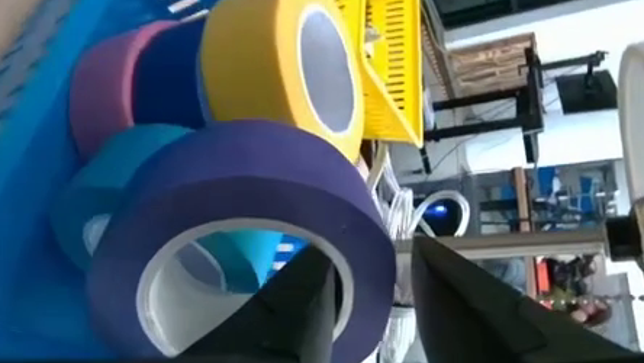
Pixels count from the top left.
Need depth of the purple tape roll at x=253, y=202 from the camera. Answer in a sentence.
The purple tape roll at x=253, y=202 sits about 0.088 meters away.
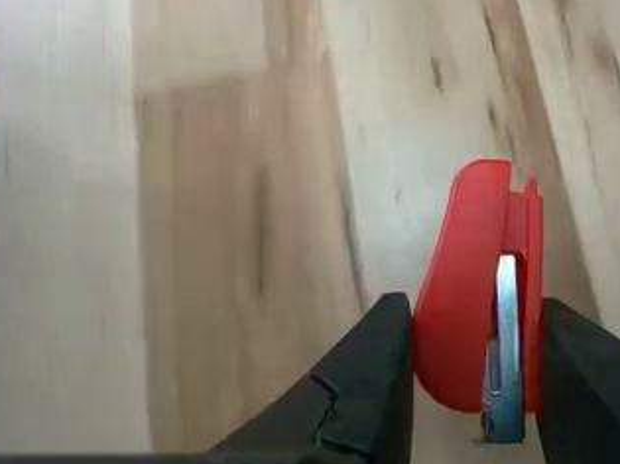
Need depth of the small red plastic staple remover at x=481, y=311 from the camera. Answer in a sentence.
The small red plastic staple remover at x=481, y=311 sits about 0.092 meters away.
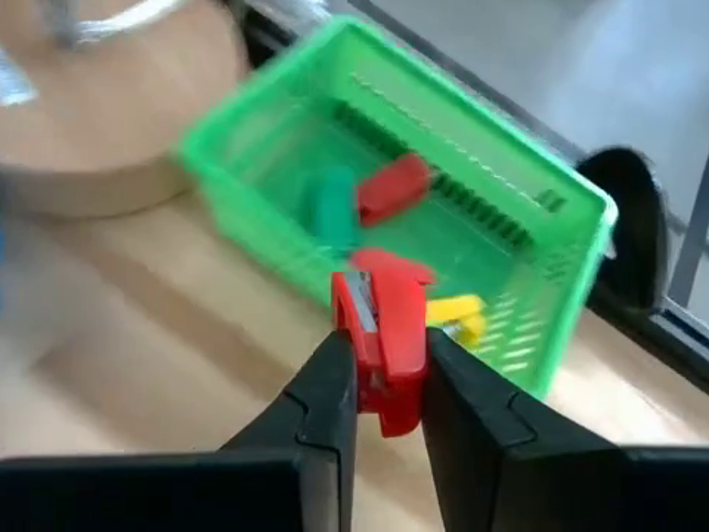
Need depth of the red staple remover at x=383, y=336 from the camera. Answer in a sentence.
The red staple remover at x=383, y=336 sits about 0.094 meters away.
